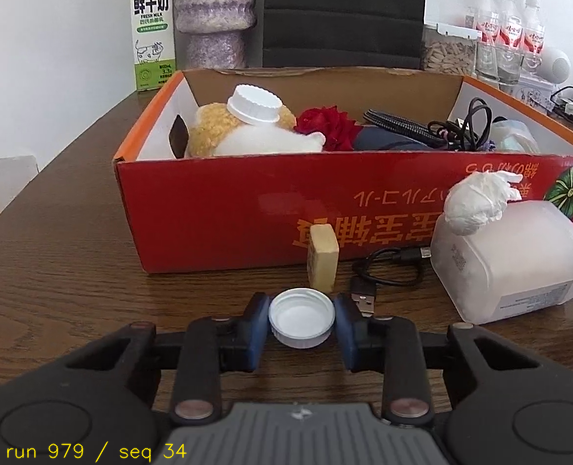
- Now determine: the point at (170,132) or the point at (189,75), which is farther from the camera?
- The point at (189,75) is further away.
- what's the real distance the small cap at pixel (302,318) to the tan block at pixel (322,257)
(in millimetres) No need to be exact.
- They're about 40 millimeters apart.
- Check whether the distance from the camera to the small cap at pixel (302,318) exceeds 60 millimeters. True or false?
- True.
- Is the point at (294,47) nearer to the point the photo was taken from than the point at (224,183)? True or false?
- False.
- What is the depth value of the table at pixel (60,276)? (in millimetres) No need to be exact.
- Looks like 200 millimeters.
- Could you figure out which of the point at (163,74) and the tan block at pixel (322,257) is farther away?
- The point at (163,74) is deeper.
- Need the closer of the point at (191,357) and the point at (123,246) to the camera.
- Closer: the point at (191,357)
